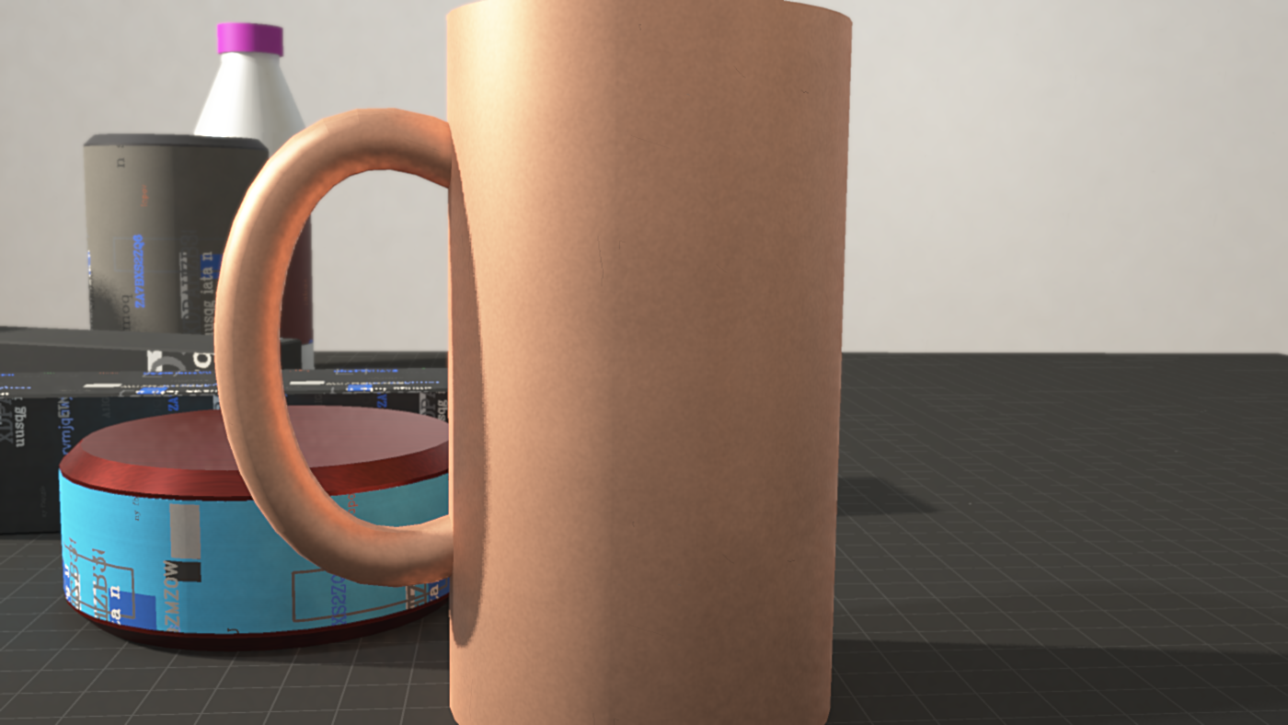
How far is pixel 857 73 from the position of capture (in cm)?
256.4

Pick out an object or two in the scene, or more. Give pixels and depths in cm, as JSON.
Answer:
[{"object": "mug", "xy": [600, 357], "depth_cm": 18.7}]

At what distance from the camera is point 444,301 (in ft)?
9.80

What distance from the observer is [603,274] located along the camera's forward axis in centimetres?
18.6

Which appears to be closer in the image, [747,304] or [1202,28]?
[747,304]

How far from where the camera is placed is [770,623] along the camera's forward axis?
0.20 metres

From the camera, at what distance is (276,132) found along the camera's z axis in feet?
1.97

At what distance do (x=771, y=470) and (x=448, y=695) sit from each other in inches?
2.92

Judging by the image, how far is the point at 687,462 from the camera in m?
0.19

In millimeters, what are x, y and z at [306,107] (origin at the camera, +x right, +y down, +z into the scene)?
(-800, -606, 3075)

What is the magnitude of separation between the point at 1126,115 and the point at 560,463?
95.07 inches

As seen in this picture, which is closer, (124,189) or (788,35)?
(788,35)

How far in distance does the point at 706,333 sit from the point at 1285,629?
15.9 centimetres

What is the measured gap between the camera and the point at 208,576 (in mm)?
240

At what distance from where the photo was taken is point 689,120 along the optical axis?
18.3 centimetres

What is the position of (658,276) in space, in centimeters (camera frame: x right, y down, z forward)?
(0.2, -1.2, 18.5)

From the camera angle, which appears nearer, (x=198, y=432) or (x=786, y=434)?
(x=786, y=434)

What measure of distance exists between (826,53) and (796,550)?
0.08 metres
